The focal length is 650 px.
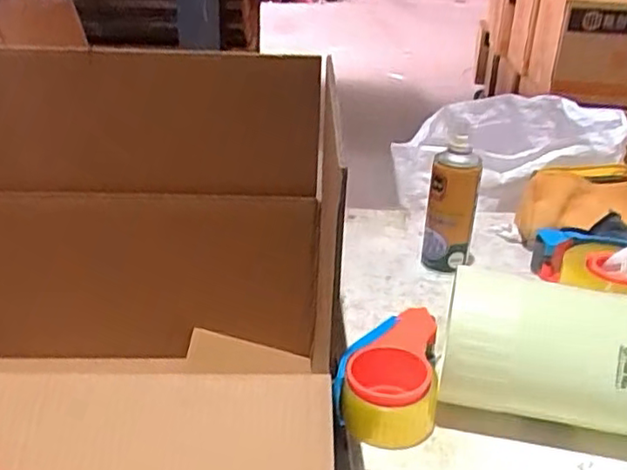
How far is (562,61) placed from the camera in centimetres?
185.0

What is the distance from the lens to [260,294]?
111.2 centimetres

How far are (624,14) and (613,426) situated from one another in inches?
56.16

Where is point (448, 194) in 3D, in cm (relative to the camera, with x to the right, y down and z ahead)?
(17.5, -5.3, 84.1)

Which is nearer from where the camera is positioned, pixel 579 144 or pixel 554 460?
pixel 554 460

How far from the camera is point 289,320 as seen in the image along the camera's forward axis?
1.123 m

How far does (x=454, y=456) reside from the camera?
58.1 cm

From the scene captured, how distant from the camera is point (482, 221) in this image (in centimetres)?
106.1

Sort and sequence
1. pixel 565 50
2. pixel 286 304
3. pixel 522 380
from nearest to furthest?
pixel 522 380
pixel 286 304
pixel 565 50

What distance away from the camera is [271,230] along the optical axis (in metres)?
1.046

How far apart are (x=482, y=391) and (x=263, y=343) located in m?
0.604

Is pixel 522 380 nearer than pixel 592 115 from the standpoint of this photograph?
Yes

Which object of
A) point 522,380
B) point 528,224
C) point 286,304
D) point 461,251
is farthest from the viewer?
point 286,304

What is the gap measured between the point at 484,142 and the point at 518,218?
348mm

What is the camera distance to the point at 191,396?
2.025 ft

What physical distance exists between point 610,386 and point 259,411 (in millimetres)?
314

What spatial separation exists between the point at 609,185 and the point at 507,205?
180 millimetres

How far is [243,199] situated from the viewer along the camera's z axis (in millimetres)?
1031

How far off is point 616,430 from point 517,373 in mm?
109

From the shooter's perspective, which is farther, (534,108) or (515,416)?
(534,108)

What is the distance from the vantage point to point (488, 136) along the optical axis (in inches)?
50.18

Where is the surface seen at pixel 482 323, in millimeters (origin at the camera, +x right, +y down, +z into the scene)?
(152, 79, 582)

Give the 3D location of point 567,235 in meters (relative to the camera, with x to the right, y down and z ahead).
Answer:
(0.344, 0.001, 0.878)
